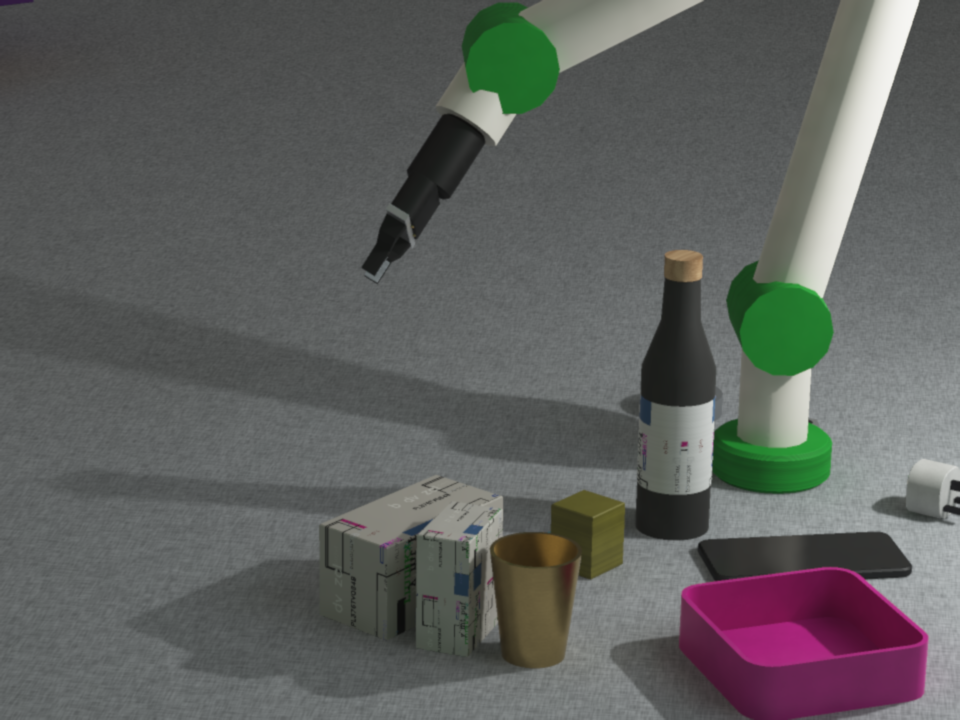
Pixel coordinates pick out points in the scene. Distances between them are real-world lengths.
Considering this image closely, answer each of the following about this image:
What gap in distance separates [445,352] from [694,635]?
2.317 feet

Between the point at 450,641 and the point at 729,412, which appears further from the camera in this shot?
the point at 729,412

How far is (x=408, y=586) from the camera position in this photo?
6.280 feet

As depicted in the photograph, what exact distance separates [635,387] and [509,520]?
1.141 feet

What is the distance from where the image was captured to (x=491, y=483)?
220.4cm

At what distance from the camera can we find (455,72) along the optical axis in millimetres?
3661

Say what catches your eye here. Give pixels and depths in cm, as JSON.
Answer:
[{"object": "cup", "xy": [534, 595], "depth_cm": 184.3}, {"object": "bottle", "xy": [677, 411], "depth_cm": 205.8}]

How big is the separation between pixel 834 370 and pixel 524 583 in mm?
735

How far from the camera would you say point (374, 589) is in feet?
6.245

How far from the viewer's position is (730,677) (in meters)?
1.818

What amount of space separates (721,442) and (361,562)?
429 millimetres

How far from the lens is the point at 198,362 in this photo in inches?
97.79

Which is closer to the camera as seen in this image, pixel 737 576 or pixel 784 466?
pixel 737 576

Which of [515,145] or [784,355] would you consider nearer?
[784,355]

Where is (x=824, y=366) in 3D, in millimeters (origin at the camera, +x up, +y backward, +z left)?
(-6, -2501, -332)

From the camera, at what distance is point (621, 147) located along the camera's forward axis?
3.280m

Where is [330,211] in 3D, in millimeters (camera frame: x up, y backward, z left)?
(170, -2983, 172)

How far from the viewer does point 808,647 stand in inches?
74.93
